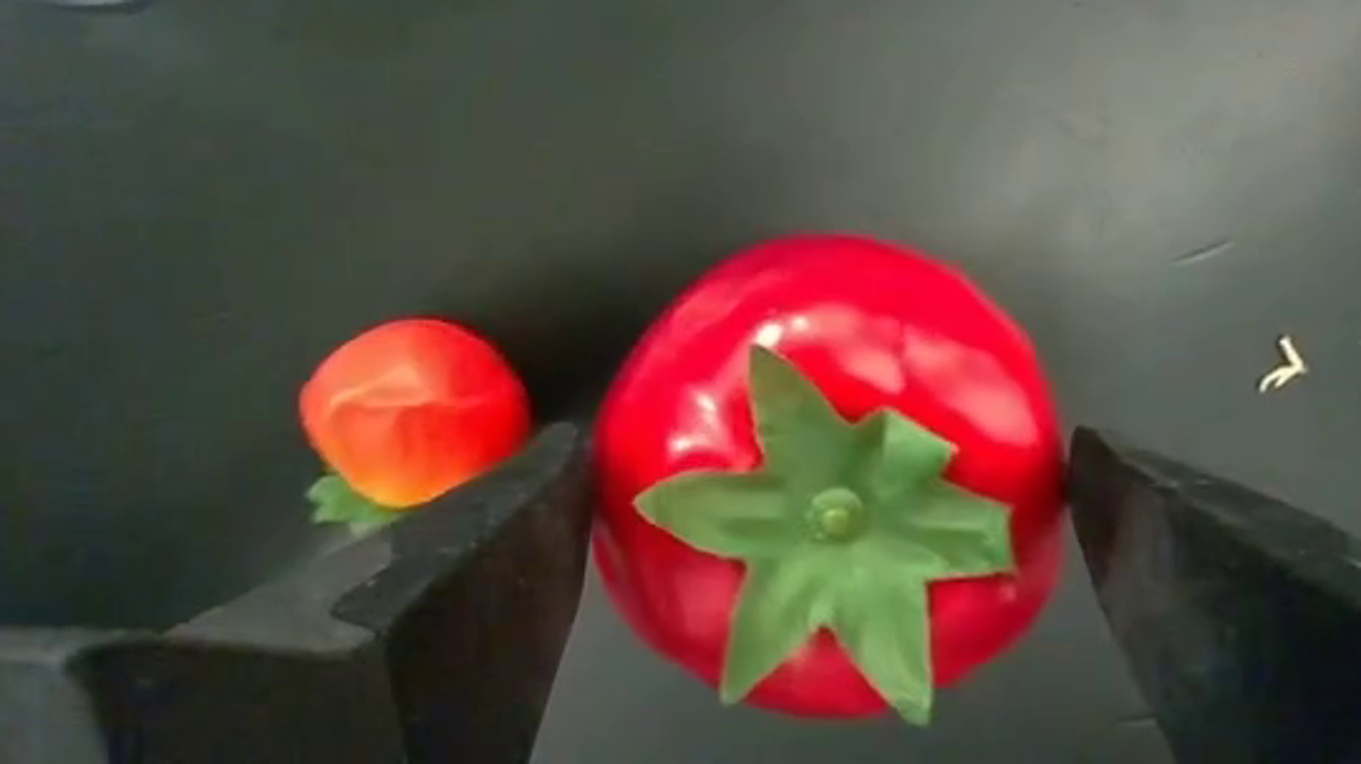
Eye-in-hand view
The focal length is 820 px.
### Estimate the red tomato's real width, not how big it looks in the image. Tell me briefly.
Somewhere near 0.059m.

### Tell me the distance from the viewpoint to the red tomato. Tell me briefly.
Depth: 0.094m.

